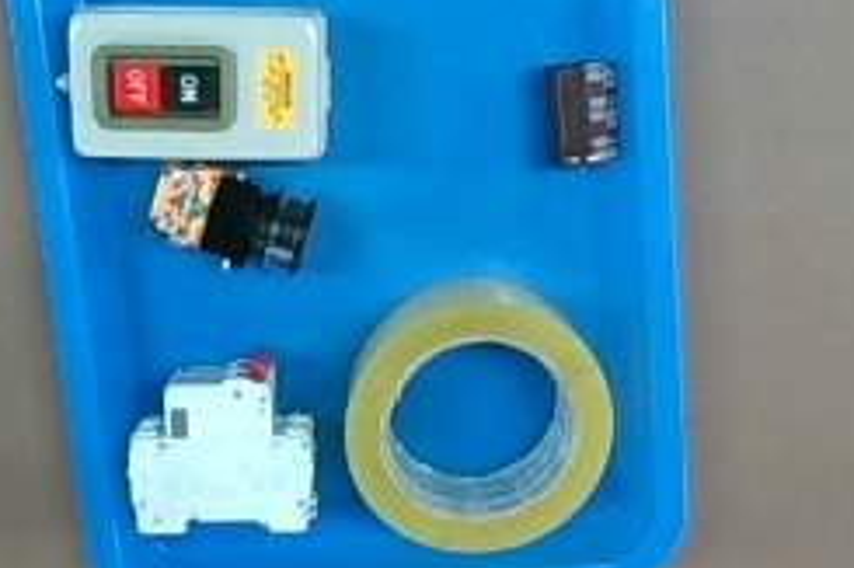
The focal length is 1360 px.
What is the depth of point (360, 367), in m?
0.58
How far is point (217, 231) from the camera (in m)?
0.56
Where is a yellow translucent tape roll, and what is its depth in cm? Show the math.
Position in the image: (451, 513)
Endpoints: (479, 280), (479, 552)
Apparent span = 552 − 280 = 272 px
Physical span ≈ 11.6 cm
Distance = focal length × physical span / apparent span = 1360 × 11.6 / 272 = 58.0 cm
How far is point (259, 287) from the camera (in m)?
0.60
